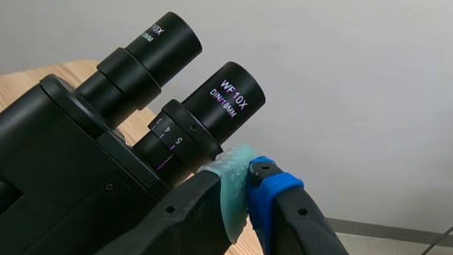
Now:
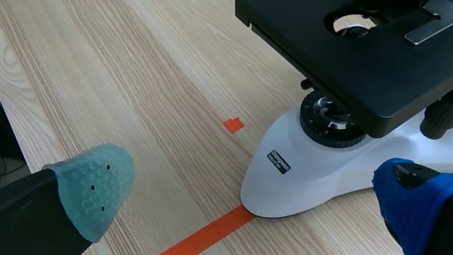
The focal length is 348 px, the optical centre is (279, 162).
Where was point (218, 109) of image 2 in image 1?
out of view
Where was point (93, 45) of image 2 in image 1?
out of view
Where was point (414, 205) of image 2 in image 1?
on the gripper
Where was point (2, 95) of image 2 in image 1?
out of view
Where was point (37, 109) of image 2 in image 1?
out of view
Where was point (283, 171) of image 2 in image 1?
out of view
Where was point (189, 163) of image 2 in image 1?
out of view
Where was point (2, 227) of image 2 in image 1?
on the gripper
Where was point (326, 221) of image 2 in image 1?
out of view
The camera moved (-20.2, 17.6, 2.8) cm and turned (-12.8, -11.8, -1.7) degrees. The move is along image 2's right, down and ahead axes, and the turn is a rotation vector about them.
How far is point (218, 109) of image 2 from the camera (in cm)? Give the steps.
Same point in image 1: out of view, so can't triangulate
Depth ≈ 40.5 cm
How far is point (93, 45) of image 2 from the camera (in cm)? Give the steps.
Same point in image 1: out of view, so can't triangulate
Depth ≈ 45.3 cm
